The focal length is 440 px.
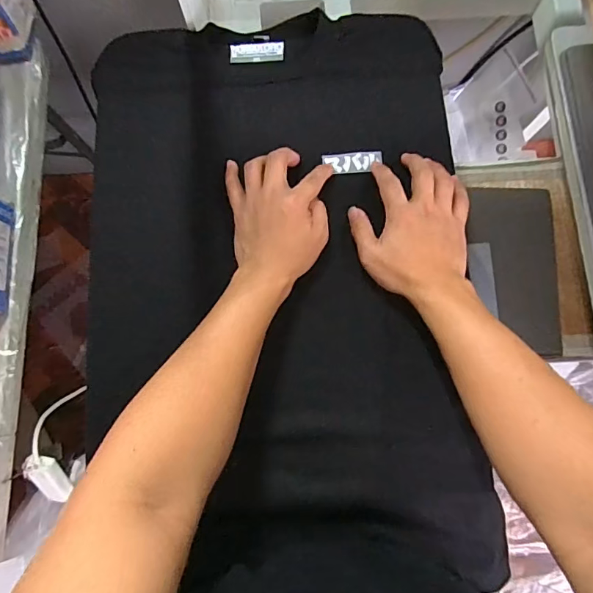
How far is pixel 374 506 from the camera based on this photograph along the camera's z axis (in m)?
0.448

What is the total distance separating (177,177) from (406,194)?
259mm

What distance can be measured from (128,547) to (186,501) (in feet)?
0.182

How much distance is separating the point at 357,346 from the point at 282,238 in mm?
143

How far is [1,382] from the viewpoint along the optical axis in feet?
2.001

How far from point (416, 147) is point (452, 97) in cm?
73.5

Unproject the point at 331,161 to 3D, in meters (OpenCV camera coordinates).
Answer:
(0.040, -0.157, 0.503)

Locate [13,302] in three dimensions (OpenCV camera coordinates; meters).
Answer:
(-0.413, 0.009, 0.632)

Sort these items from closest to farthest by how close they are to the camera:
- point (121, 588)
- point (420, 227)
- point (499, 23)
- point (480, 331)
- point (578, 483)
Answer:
1. point (121, 588)
2. point (578, 483)
3. point (480, 331)
4. point (420, 227)
5. point (499, 23)

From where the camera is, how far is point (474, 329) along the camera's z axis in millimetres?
392

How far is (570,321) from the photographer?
576mm

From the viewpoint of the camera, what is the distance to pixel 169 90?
1.712 feet

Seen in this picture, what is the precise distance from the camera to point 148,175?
1.654ft

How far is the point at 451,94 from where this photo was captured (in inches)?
43.87

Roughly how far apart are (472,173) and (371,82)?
199 millimetres

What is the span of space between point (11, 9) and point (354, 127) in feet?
1.828

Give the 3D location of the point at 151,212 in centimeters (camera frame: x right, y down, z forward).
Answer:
(-16.8, -9.8, 50.1)

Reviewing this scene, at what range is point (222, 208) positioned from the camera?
49.2 centimetres

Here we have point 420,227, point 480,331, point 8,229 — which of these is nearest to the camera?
point 480,331

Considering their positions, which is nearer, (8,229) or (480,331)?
(480,331)

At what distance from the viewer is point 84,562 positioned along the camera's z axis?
24.3 centimetres

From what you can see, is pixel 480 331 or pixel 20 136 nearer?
pixel 480 331

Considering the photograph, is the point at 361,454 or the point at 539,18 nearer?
the point at 361,454
